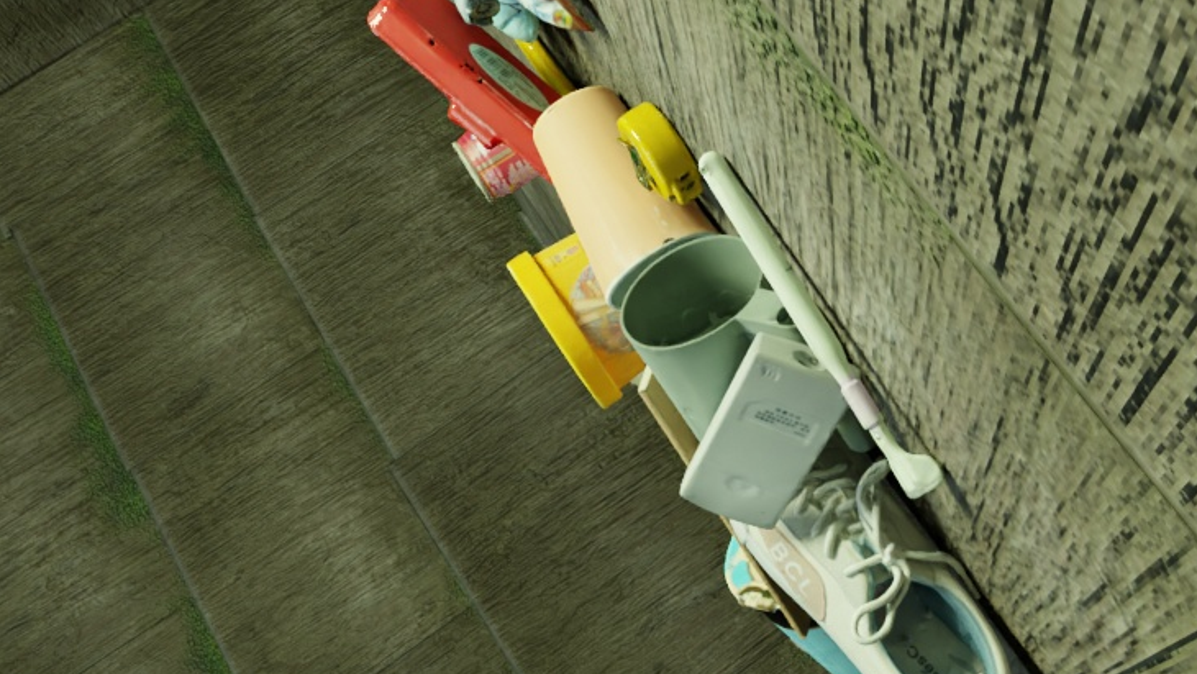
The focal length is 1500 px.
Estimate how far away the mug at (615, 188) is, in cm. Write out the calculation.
Endpoints: (551, 104), (658, 253)
Physical size ~ 11.0 cm
Size in pixels = sqrt((658 - 551)**2 + (253 - 104)**2) = 183 px
Depth = focal length * physical size / size in pixels = 1500 * 11.0 / 183 = 90.2 cm
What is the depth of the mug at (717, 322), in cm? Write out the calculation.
Endpoints: (729, 234), (697, 439)
Physical size ~ 11.0 cm
Size in pixels = sqrt((729 - 697)**2 + (439 - 234)**2) = 207 px
Depth = focal length * physical size / size in pixels = 1500 * 11.0 / 207 = 79.7 cm
